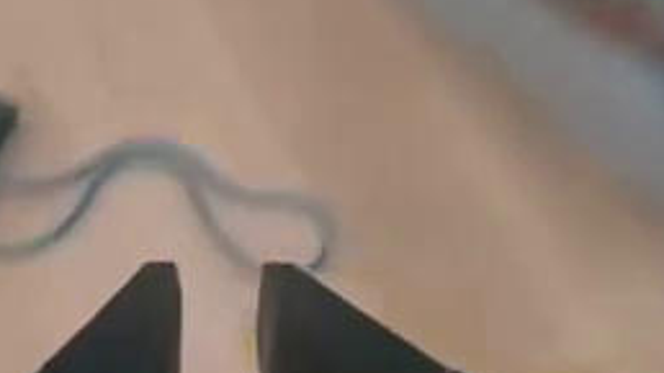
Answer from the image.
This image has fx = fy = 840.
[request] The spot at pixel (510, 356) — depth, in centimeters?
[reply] 29.0 centimeters
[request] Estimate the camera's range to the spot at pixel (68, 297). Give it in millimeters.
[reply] 288 millimeters
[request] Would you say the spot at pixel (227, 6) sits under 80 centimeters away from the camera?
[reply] Yep
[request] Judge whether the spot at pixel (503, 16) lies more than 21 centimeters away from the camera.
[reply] Yep
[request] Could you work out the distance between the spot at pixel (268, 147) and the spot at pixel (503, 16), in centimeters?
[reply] 9.5 centimeters
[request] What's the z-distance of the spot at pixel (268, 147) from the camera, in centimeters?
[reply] 30.5 centimeters
